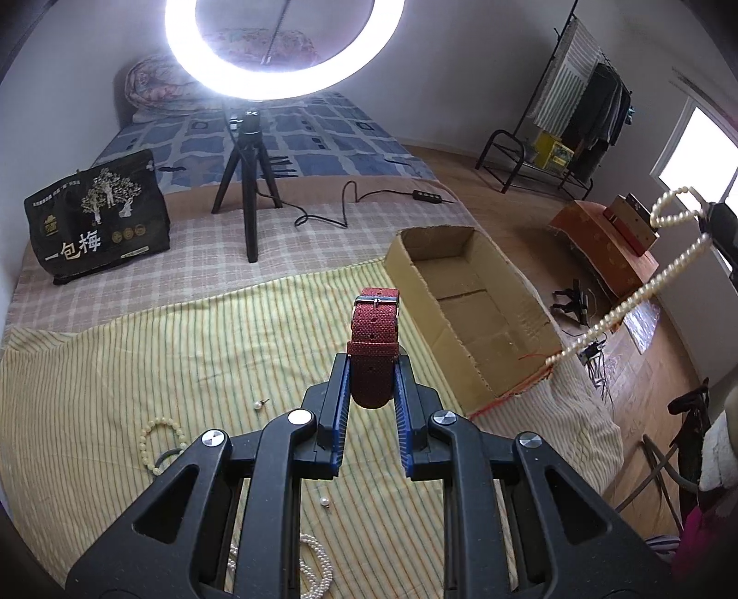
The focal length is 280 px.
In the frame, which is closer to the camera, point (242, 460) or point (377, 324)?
point (242, 460)

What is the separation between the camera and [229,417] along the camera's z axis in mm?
234

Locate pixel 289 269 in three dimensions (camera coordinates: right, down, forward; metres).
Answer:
(-0.108, -0.028, 0.370)

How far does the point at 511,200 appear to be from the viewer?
5.456ft

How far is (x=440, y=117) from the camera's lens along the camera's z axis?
1671 millimetres

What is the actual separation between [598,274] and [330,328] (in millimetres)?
1659

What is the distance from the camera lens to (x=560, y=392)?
360 mm

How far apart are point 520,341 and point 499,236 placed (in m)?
1.03

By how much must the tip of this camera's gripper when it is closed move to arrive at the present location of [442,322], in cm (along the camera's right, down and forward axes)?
(8.0, 0.0, 17.5)

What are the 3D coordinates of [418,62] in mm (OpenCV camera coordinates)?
(291, -1378, 1286)

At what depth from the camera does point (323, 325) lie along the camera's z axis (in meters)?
0.33

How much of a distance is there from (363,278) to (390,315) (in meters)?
0.28

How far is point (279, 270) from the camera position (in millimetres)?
366

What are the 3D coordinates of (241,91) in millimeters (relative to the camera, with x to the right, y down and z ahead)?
(-145, -225, 237)

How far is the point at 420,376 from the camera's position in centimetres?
31.9

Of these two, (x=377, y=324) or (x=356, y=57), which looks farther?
(x=356, y=57)

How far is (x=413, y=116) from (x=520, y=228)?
997mm

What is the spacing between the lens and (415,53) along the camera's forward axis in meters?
1.23

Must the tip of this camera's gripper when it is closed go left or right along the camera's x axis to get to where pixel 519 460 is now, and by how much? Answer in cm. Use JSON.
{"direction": "right", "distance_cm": 4.1}

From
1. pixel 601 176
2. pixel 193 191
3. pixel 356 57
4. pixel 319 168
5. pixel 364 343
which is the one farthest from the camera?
pixel 601 176

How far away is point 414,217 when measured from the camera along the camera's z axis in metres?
0.54

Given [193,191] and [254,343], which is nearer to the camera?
[254,343]

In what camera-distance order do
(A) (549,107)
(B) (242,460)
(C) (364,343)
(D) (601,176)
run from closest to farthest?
(B) (242,460), (C) (364,343), (A) (549,107), (D) (601,176)

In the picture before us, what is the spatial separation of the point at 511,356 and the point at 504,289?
0.357 ft

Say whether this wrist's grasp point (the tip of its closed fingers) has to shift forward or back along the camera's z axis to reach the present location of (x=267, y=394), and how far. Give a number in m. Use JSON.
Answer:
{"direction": "forward", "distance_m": 0.130}

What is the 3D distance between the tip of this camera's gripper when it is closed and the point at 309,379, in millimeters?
175

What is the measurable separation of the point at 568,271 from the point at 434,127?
129.8cm
